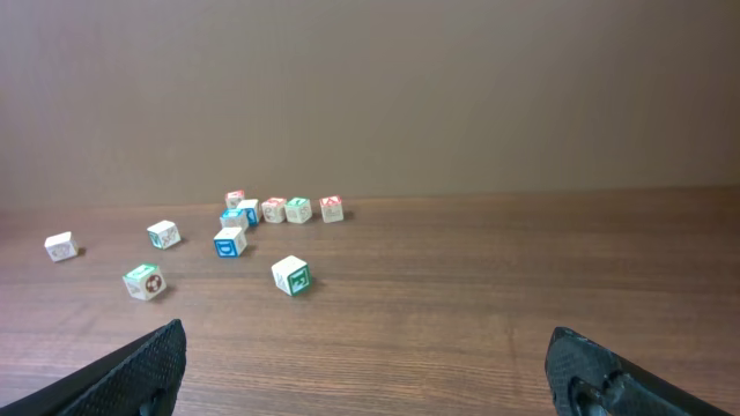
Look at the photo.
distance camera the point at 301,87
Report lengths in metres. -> 0.577
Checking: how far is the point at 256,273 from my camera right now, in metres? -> 0.468
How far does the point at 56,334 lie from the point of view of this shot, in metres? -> 0.400
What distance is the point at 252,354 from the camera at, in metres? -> 0.346
